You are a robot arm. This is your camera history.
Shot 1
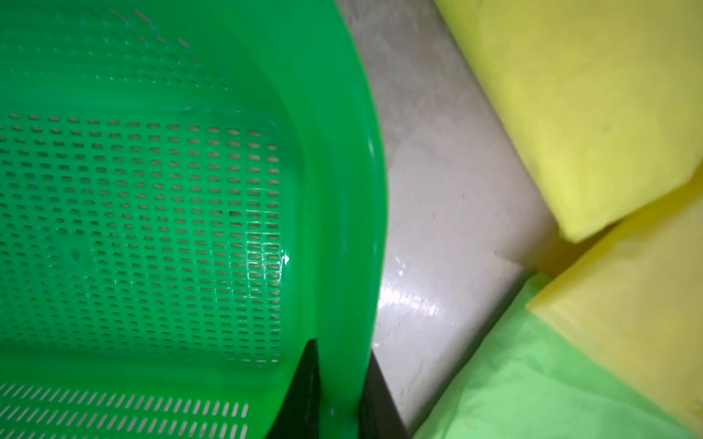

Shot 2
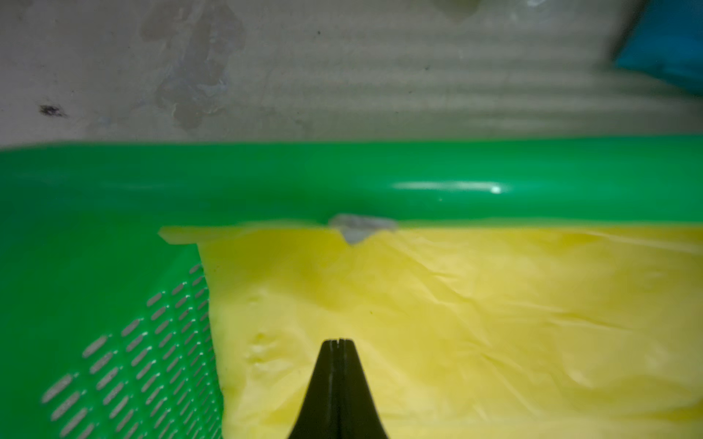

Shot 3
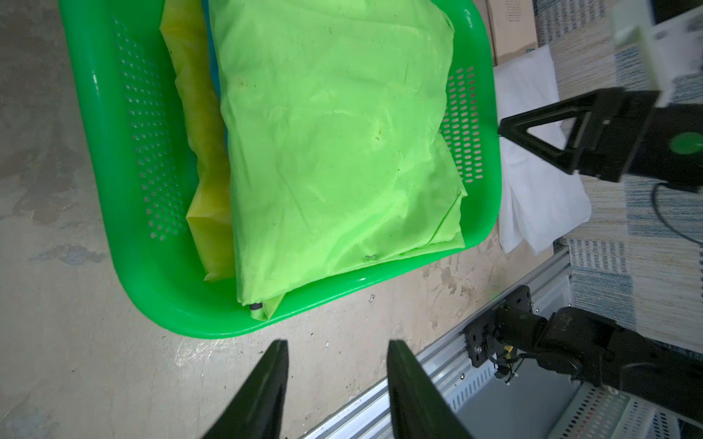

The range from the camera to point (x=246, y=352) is 26 centimetres.
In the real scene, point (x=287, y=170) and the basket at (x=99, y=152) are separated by 10 centimetres, point to point.
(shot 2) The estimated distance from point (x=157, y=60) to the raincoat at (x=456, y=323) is 20 centimetres.
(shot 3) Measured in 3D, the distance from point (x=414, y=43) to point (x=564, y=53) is 58 centimetres.
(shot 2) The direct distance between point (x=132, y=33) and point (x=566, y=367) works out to 28 centimetres.
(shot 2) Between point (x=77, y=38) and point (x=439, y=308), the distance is 22 centimetres.
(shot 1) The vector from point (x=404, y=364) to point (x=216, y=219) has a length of 18 centimetres.
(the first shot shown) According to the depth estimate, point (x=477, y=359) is 18 centimetres from the camera.
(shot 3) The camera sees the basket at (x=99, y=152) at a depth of 13 centimetres.
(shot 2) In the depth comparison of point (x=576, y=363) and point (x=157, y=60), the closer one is point (x=157, y=60).
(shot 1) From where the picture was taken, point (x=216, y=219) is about 16 centimetres away.
